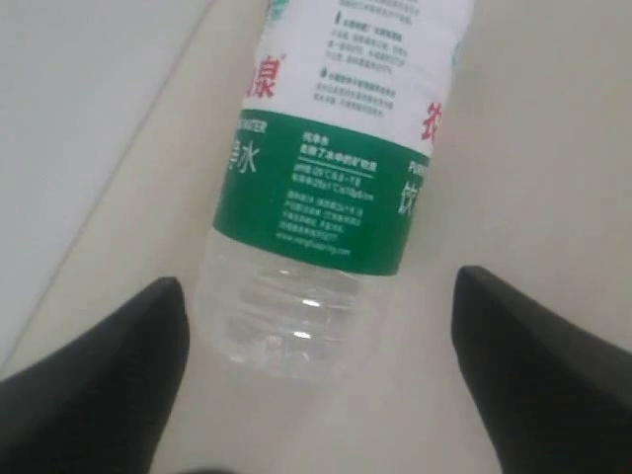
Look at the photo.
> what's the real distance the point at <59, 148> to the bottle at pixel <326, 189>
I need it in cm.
19
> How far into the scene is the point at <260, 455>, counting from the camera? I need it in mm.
206
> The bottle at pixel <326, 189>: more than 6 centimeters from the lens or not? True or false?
True.
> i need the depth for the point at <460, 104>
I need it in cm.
18
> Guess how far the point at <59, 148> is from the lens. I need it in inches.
10
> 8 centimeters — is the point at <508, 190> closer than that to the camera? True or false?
False.
